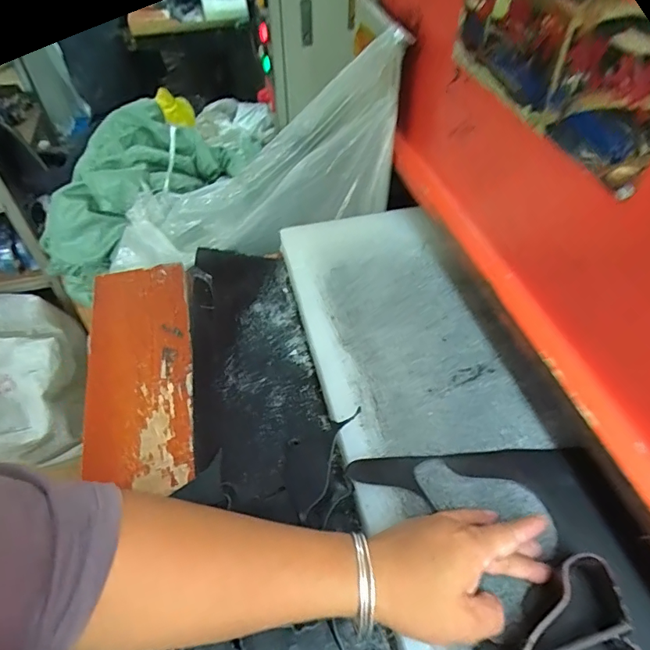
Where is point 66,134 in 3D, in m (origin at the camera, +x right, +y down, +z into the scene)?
(-1.055, -0.775, 1.879)

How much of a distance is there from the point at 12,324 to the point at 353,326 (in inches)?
45.27

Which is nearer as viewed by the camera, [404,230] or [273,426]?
[273,426]

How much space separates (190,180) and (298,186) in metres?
0.497

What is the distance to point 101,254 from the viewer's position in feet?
3.450

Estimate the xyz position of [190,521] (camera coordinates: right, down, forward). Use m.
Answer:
(-0.088, 0.128, 0.301)

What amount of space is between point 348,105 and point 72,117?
1499 millimetres

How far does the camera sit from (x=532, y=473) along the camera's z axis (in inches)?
16.35

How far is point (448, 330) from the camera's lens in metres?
0.512

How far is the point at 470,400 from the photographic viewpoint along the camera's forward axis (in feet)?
1.506

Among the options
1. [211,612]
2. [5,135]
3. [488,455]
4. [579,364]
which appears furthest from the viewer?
[5,135]

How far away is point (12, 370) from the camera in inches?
46.57

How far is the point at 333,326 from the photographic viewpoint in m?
0.519

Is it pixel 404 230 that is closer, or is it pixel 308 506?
pixel 308 506

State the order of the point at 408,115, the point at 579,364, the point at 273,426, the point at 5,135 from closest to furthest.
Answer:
the point at 579,364 → the point at 273,426 → the point at 408,115 → the point at 5,135

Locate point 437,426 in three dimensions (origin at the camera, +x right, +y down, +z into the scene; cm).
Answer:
(10.7, 9.7, 43.9)

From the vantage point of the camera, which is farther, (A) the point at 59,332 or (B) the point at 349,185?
(A) the point at 59,332

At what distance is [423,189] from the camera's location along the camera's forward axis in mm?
571

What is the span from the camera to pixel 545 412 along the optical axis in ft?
1.453

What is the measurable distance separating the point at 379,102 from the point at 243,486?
1.551 feet

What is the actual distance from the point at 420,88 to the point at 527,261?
0.274 meters

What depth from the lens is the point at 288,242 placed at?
1.960ft

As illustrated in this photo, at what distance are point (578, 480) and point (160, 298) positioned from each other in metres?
0.483
